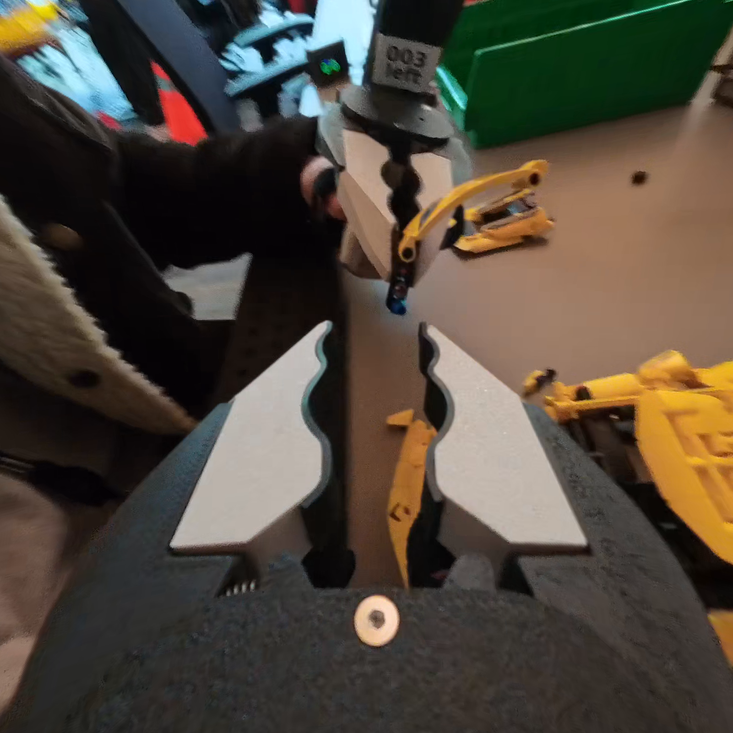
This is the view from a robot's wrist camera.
[INFO] camera depth of the spot at pixel [475, 686]: 0.043 m
[INFO] proximity winner the spot at pixel [161, 191] vs the spot at pixel [600, 439]: The spot at pixel [600, 439]
[INFO] the spot at pixel [663, 369] vs the spot at pixel [32, 219] closest: The spot at pixel [663, 369]
[INFO] the spot at pixel [95, 85]-the spot at pixel [666, 660] closer to camera: The spot at pixel [666, 660]
[INFO] the spot at pixel [475, 686] distance from the spot at pixel [32, 219]: 0.312 m
